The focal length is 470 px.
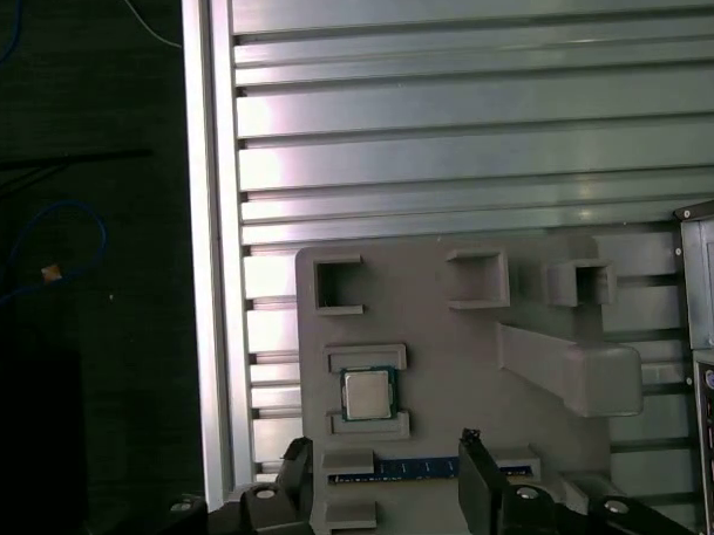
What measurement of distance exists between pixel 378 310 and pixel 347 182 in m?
0.10

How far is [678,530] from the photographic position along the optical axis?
0.09 m

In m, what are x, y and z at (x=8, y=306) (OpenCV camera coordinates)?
(-0.918, 0.102, 1.214)

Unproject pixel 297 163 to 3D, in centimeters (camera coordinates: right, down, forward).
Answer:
(-4.4, -7.8, 34.6)

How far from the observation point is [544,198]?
13.43 inches

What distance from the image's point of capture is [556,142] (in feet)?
1.12

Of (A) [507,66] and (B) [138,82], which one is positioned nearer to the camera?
(A) [507,66]

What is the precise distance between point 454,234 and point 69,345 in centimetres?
121.9

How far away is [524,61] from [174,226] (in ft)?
3.49

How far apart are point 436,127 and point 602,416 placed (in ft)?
0.76

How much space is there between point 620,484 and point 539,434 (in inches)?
2.83

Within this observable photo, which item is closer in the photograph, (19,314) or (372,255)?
(372,255)

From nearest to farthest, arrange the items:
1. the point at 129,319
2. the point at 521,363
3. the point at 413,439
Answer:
the point at 521,363 → the point at 413,439 → the point at 129,319

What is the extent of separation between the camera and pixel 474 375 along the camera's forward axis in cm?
33.0

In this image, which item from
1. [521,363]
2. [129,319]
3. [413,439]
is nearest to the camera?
[521,363]

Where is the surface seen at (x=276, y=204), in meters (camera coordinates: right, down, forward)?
(-0.060, -0.047, 0.346)

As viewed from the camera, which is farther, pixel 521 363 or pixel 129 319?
pixel 129 319

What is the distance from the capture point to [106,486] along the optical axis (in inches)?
46.92

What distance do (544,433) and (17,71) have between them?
1542 mm

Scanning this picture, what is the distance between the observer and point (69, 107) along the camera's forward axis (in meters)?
1.24

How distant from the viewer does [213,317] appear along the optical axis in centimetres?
34.2

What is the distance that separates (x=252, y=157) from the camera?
0.35m

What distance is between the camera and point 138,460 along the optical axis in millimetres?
1192
